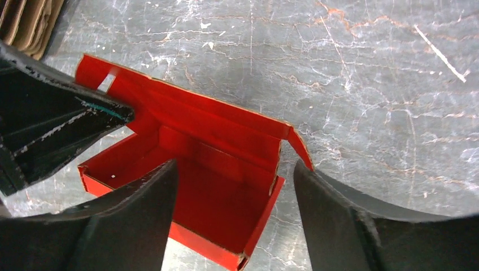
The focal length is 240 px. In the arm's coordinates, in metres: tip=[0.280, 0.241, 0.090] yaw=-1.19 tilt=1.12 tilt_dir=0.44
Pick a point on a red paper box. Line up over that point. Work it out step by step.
Red paper box: pixel (222, 139)
Going straight down, the gripper lands at: (245, 171)
Offset right in the image: about -0.014 m
Offset up in the image: about 0.022 m
Image right, in the arm's axes = (cos(yaw), sin(yaw)) = (cos(-1.19), sin(-1.19)) = (0.372, -0.928)
Image up, in the arm's axes = (-sin(yaw), cos(yaw)) = (0.928, 0.372)
Move = offset right * image right + offset up * image up = -0.014 * (0.372, -0.928) + 0.022 * (0.928, 0.372) = (0.015, 0.021) m
New position = tip + move = (0.280, 0.241) + (0.015, 0.021) = (0.295, 0.262) m
Length of the move = sqrt(0.015^2 + 0.021^2) = 0.026 m
Lined up already (within 0.02 m)? 0.026 >= 0.02, so no
